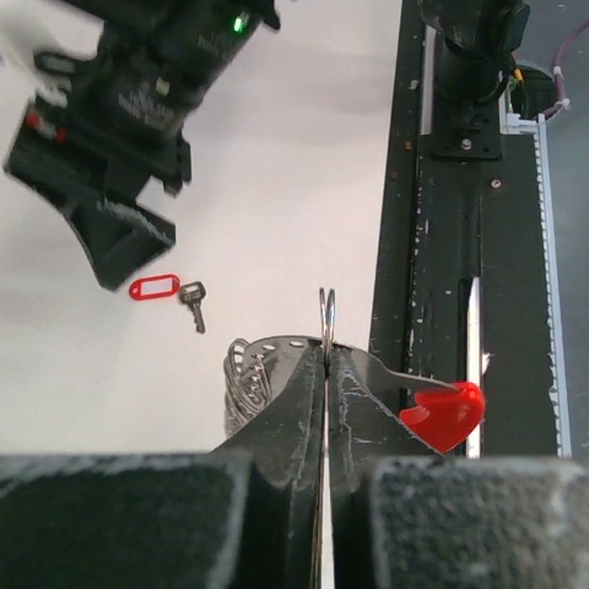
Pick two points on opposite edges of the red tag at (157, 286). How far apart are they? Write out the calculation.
True span ~ 4.9 cm
Edge pixels: (128, 291), (179, 284)
Apparent span = sqrt((179 - 128)**2 + (291 - 284)**2) = 51 px
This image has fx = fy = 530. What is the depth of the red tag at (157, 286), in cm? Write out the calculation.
Distance = focal length * true span / apparent span = 530 * 4.9 / 51 = 50.9 cm
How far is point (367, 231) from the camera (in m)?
0.513
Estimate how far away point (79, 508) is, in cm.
3.2
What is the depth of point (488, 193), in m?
0.517
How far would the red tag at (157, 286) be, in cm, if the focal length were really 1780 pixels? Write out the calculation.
Distance = focal length * true span / apparent span = 1780 * 4.9 / 51 = 171.0 cm
